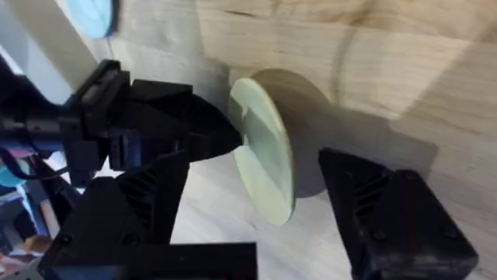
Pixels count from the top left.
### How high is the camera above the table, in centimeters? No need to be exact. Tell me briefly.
The camera is 18 centimeters above the table.

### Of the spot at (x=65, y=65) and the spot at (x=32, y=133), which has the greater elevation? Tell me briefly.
The one that's higher is the spot at (x=32, y=133).

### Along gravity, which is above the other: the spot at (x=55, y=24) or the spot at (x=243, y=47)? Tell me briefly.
The one that's higher is the spot at (x=55, y=24).

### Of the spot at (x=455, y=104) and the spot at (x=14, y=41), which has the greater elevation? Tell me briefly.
Of the spot at (x=455, y=104) and the spot at (x=14, y=41), the spot at (x=14, y=41) is higher.

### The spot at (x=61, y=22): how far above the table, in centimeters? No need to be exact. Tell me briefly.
The spot at (x=61, y=22) is 10 centimeters above the table.

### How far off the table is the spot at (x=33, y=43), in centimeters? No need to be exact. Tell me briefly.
Measured up from the table, the spot at (x=33, y=43) is at 12 centimeters.

